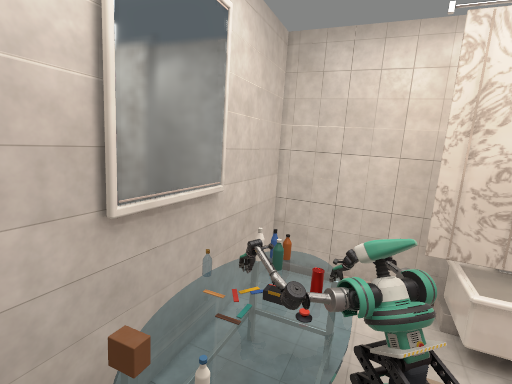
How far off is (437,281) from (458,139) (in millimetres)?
1613

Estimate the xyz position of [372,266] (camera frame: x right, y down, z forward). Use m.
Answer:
(1.331, 0.851, 3.267)

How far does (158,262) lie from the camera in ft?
5.82

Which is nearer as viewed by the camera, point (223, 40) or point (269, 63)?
point (223, 40)

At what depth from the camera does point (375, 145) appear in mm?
3090

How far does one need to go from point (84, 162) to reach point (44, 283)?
521 millimetres

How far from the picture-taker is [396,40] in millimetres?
2886

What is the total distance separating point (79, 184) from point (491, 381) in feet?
9.58

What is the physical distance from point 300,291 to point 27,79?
4.357ft

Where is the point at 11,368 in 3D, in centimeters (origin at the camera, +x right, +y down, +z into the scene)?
(-93.3, 67.4, 109.1)

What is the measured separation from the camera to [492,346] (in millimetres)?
2020

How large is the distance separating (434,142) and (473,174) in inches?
30.31

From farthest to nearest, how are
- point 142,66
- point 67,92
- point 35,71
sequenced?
point 142,66 → point 67,92 → point 35,71

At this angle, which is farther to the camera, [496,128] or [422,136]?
[422,136]

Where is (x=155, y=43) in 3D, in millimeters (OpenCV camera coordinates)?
(-511, -755, 1454)

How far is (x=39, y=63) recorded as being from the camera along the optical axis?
104.5cm

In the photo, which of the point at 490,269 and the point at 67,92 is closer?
the point at 67,92

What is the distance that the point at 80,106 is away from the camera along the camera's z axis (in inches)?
47.37

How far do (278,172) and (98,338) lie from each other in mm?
2591

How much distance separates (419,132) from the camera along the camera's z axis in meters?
2.91

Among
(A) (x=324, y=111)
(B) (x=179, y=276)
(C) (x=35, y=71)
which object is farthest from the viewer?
(A) (x=324, y=111)

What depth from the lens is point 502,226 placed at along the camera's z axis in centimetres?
216.6

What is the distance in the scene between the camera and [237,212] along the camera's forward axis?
269.6 cm
